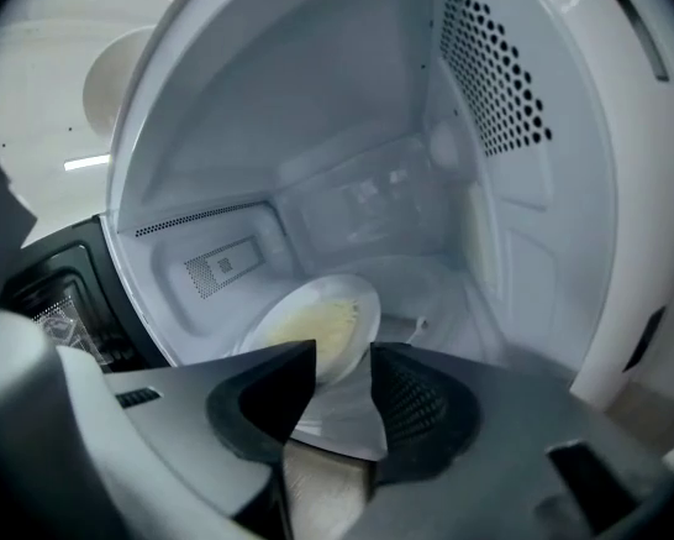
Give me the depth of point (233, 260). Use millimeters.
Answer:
272 mm.
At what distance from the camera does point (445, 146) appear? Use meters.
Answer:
0.098 m.
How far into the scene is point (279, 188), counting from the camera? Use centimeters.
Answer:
29.2 cm.
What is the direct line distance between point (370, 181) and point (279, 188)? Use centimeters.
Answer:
15.3 cm.
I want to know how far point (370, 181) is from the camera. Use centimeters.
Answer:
26.1 cm.
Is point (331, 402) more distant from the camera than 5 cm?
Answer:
Yes.
